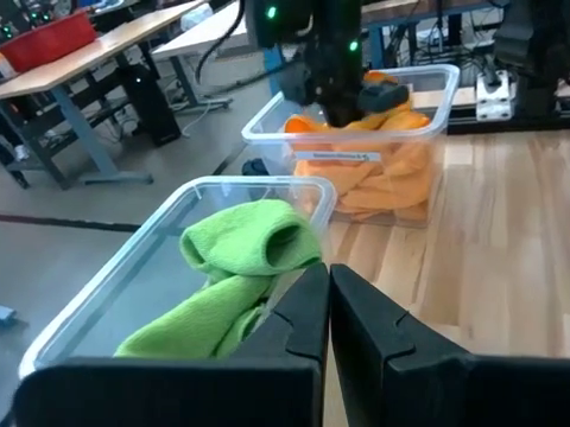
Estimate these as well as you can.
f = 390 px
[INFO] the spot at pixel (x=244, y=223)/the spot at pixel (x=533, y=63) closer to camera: spot at pixel (x=244, y=223)
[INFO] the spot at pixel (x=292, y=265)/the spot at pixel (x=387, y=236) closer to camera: spot at pixel (x=292, y=265)
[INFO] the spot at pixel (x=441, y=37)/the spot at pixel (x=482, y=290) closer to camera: spot at pixel (x=482, y=290)
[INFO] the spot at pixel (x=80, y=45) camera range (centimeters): 295.6
